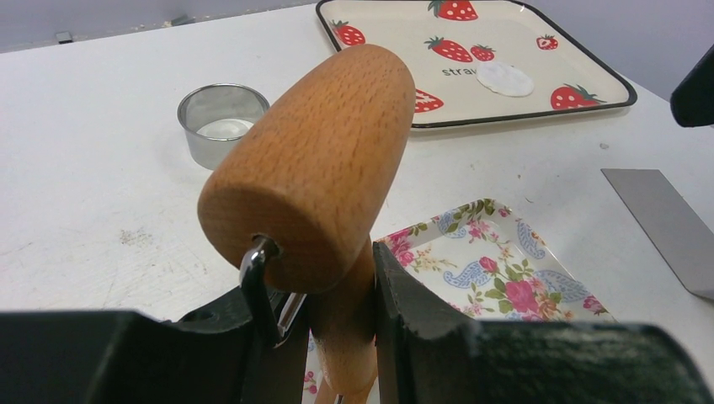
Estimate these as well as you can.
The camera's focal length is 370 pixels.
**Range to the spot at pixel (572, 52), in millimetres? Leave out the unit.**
500

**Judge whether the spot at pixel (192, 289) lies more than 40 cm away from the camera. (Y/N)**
N

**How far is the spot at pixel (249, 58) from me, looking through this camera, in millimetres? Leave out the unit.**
393

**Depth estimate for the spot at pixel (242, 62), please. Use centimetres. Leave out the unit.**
38.7

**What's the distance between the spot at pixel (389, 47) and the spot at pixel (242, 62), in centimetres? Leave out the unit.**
17.7

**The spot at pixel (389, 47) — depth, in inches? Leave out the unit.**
17.6

